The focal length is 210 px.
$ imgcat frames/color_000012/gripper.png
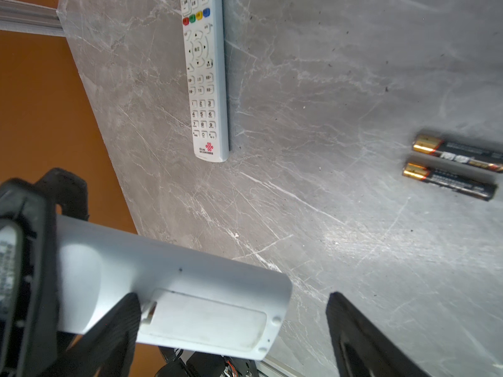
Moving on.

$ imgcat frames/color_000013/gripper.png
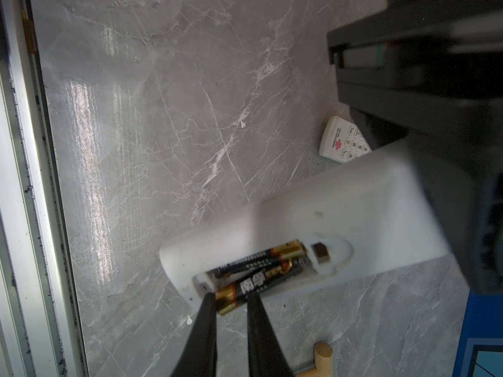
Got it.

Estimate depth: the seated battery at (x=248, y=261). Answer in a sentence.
Its depth is about 9.3 cm.

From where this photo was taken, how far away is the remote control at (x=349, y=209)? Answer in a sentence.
The depth is 7.7 cm.

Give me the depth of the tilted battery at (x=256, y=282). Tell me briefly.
9.7 cm.

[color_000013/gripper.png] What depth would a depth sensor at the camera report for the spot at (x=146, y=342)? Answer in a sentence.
That's 26.5 cm.

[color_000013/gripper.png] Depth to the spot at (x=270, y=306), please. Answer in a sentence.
The spot at (x=270, y=306) sits about 32.0 cm away.

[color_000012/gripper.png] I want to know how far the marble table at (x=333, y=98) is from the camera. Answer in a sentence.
It's roughly 17.1 cm from the lens.

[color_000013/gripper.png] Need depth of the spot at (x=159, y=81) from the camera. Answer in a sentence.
I'd estimate 21.5 cm.

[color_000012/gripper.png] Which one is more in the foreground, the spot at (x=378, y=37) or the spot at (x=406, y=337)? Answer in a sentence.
Pretty sure it's the spot at (x=378, y=37).

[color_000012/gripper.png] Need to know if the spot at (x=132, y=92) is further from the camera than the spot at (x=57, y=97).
no

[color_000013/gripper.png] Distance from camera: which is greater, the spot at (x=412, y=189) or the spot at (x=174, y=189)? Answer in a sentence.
The more distant is the spot at (x=174, y=189).

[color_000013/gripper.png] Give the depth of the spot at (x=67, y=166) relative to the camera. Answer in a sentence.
I'd estimate 20.2 cm.

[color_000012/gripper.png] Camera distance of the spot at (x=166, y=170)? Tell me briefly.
36.3 cm, roughly.

